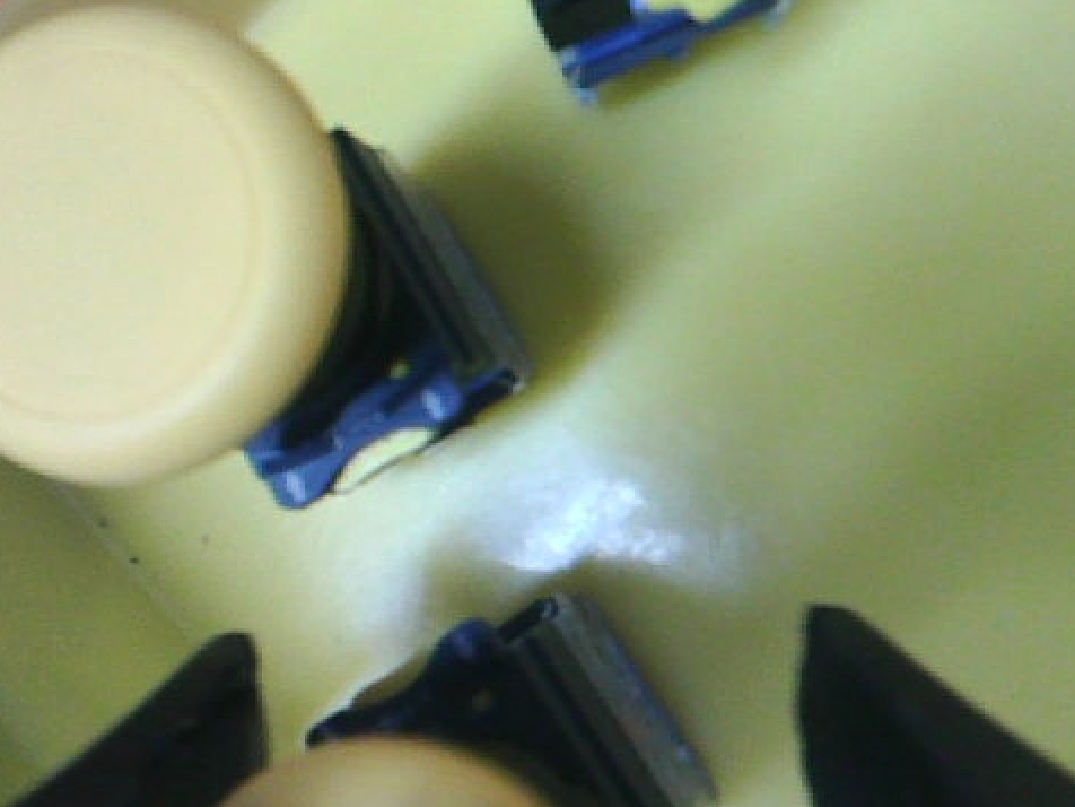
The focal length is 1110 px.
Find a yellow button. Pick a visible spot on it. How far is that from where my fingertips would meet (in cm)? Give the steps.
Where the fingertips would meet: at (547, 709), depth: about 11.7 cm
Yellow button: at (123, 220), depth: about 8.7 cm
Ahead = object depth - fingertip depth = 8.7 - 11.7 = -3.0 cm
Right of the fingertips: about -3.4 cm
Down from the fingertips: about -4.6 cm
Total distance = sqrt(ahead^2 + right^2 + down^2) = sqrt((-3.0)^2 + (-3.4)^2 + (-4.6)^2) = 6.5 cm
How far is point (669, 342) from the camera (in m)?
0.155
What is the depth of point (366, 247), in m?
0.114
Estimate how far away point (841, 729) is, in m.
0.103
